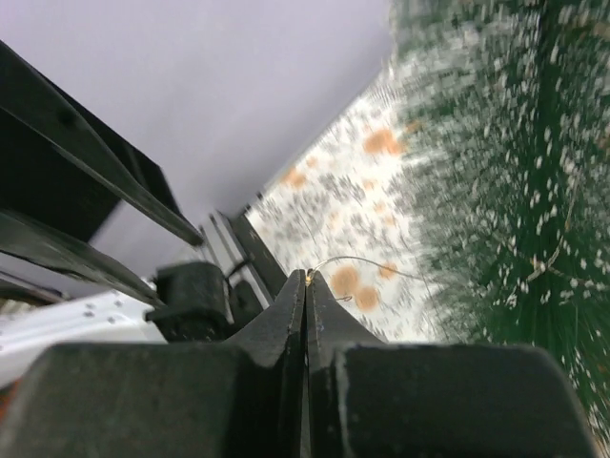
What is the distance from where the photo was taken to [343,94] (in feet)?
2.326

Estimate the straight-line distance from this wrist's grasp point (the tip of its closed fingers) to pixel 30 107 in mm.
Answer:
140

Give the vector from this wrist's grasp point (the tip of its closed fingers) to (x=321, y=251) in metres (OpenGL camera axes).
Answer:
(0.019, -0.005, -0.346)

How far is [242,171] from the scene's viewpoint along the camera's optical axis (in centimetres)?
70.1

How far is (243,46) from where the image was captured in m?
0.593

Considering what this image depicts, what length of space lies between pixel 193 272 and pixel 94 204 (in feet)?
0.642

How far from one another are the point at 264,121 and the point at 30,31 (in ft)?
1.133

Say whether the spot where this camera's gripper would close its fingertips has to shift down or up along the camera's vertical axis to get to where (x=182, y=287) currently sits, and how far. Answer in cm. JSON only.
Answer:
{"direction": "down", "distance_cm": 3.6}

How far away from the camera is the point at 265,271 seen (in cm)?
54.4

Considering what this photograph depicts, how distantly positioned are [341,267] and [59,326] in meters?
0.308

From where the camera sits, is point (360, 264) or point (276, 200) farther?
point (276, 200)

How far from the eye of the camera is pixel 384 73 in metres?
0.621

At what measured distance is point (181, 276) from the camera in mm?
394

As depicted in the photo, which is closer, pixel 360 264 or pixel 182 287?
pixel 182 287

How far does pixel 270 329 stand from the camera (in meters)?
0.087

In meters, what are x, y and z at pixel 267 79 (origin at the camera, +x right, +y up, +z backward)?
(-0.071, 0.262, -0.635)

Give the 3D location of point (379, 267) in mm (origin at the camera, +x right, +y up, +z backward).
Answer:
(81, -40, -428)

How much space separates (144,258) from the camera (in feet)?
2.296

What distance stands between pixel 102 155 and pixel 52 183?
4.5 centimetres

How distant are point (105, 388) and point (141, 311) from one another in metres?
0.376

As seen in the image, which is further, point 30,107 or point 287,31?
point 287,31

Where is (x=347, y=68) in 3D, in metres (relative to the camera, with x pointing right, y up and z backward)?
(0.071, 0.304, -0.685)

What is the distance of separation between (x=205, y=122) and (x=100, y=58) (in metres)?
0.171

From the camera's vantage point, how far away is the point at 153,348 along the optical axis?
0.034 metres

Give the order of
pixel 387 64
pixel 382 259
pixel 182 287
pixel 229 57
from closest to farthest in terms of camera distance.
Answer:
pixel 182 287 < pixel 382 259 < pixel 229 57 < pixel 387 64

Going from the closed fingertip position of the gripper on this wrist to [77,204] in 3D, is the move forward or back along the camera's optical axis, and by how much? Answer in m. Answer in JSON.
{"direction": "forward", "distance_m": 0.056}

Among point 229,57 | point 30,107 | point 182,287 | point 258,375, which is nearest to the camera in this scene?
point 258,375
